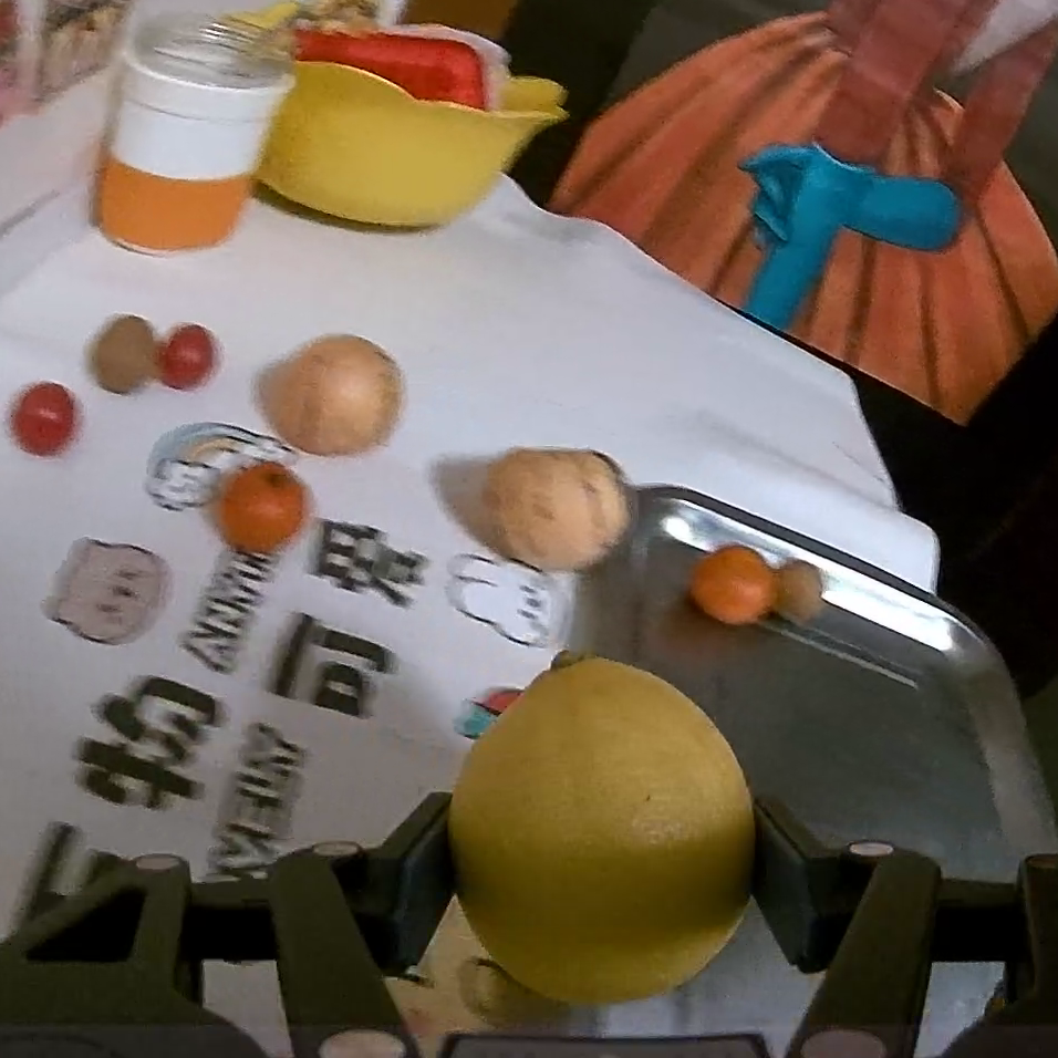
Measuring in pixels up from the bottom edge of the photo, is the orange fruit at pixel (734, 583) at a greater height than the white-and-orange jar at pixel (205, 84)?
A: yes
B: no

B

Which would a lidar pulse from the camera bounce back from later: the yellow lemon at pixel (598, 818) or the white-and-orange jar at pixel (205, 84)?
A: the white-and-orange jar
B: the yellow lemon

A

